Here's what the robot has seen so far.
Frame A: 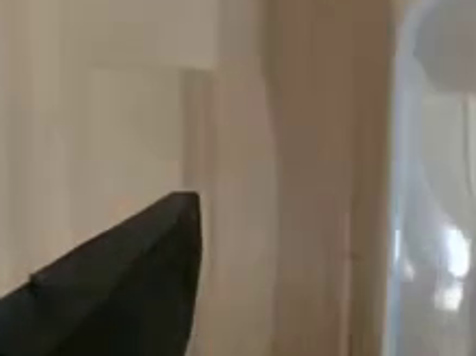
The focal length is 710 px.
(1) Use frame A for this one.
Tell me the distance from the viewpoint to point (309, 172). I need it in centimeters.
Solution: ~23.3 cm
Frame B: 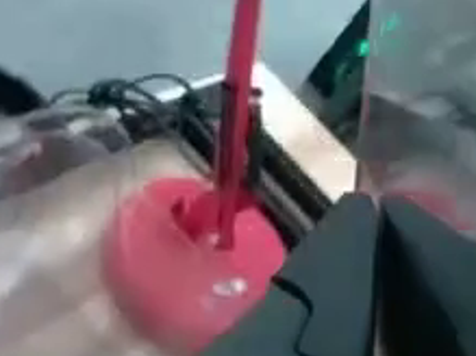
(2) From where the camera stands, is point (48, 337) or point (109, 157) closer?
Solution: point (48, 337)
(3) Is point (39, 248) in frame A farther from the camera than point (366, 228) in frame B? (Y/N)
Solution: Y
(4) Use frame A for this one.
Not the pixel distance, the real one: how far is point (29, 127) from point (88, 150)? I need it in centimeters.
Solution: ~2.0 cm
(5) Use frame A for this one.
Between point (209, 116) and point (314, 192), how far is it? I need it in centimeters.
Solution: ~4.3 cm
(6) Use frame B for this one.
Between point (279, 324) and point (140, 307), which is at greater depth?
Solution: point (140, 307)
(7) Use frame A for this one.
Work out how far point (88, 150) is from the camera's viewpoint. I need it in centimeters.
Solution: ~24.0 cm
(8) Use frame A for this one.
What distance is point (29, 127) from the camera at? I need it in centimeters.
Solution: ~23.9 cm
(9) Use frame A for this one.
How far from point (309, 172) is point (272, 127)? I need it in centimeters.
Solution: ~2.0 cm
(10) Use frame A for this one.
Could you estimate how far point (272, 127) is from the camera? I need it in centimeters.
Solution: ~22.9 cm
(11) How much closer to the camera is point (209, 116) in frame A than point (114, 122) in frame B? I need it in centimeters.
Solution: 35.4 cm
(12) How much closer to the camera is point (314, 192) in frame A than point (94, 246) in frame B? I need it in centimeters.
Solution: 28.3 cm
